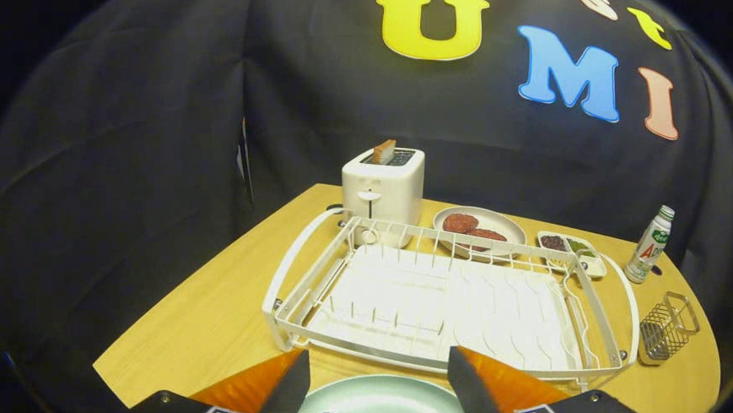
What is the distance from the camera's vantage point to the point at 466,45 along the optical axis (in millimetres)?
636

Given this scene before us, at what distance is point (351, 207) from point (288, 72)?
0.655 meters

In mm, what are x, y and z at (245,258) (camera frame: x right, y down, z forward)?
(-230, 106, 480)

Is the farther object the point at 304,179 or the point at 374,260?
the point at 304,179

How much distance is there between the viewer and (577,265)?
1.108 ft

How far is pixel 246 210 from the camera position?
1029mm

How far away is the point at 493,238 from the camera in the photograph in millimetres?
535

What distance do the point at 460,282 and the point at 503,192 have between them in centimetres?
50.0

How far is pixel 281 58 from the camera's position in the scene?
0.783m

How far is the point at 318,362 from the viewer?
0.259 meters

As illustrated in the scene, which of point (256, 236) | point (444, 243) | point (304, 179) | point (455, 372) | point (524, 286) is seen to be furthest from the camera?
point (304, 179)

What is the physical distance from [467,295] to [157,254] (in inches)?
35.16

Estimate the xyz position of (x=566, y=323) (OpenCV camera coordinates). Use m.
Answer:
(0.295, 0.186, 0.292)

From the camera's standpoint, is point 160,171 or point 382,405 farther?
point 160,171

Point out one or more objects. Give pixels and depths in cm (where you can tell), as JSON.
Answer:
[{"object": "white dish rack", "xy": [444, 302], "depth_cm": 35.9}, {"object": "white toaster", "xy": [383, 184], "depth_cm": 44.4}, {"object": "wooden table", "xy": [207, 318], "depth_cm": 32.2}, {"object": "bottle", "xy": [650, 245]}, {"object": "small wire basket", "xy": [666, 328]}]

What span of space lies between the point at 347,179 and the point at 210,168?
0.633m

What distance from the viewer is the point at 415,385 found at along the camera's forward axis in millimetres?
209

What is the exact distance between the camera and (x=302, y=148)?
0.896 metres
